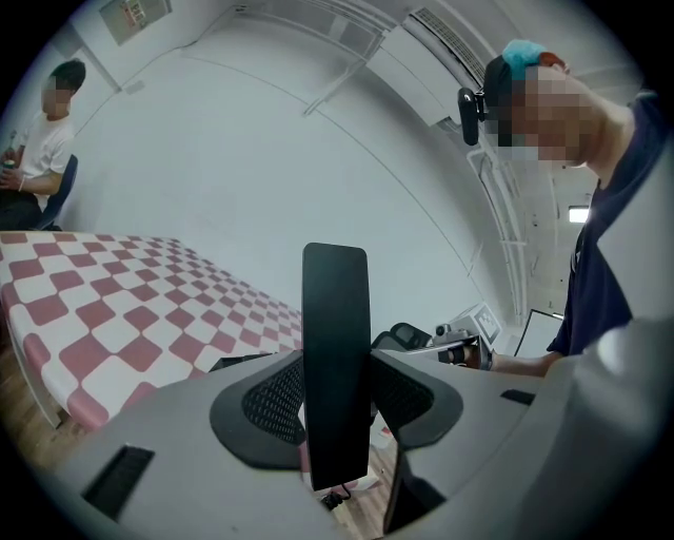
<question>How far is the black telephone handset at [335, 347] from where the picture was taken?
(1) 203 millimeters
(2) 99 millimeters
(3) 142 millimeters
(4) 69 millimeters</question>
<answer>(2) 99 millimeters</answer>
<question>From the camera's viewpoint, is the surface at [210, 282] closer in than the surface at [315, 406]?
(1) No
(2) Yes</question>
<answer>(1) No</answer>
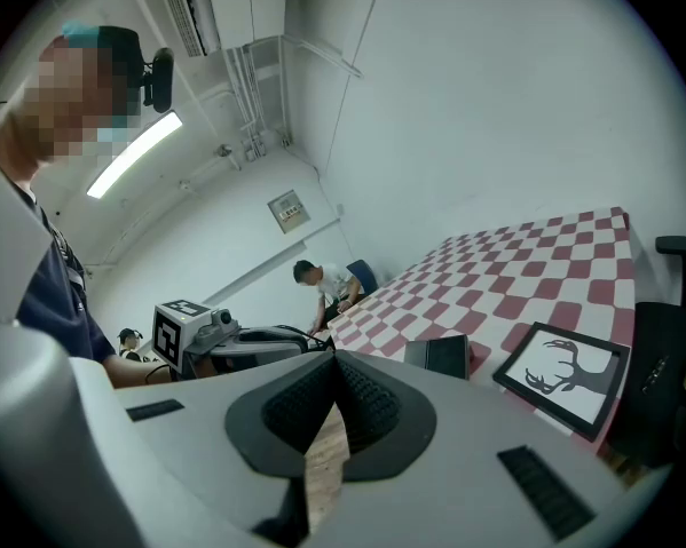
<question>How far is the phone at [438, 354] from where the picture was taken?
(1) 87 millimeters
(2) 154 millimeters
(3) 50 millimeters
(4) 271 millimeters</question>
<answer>(4) 271 millimeters</answer>
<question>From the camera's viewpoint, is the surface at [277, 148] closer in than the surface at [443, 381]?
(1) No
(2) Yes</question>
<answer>(1) No</answer>
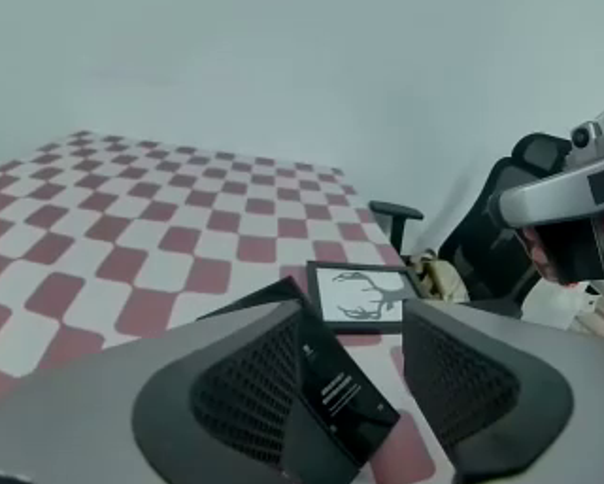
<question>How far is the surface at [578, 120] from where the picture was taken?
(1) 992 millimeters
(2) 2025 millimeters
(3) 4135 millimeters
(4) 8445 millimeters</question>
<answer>(1) 992 millimeters</answer>
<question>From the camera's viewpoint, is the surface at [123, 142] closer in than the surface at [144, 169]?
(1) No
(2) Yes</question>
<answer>(1) No</answer>
